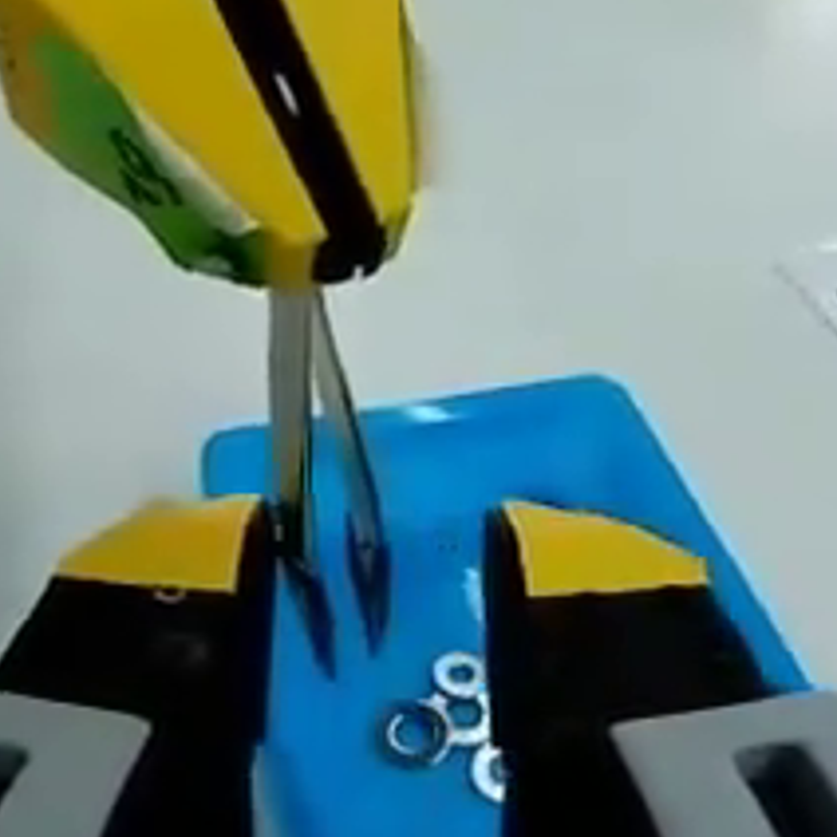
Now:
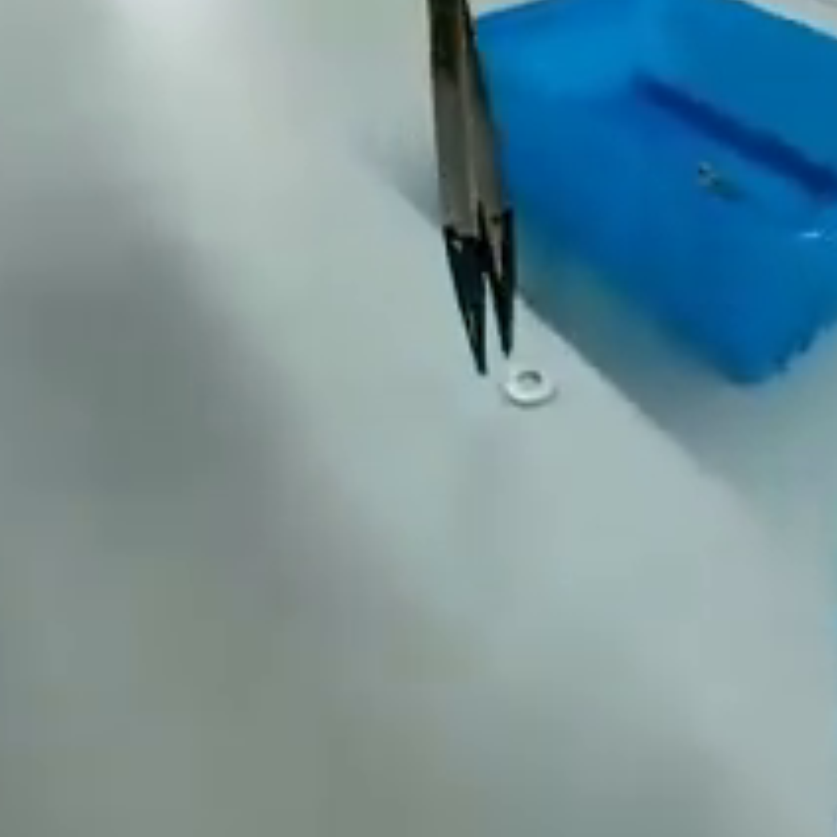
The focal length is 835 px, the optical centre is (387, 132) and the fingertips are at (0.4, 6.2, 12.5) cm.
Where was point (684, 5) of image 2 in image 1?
[619, 439]
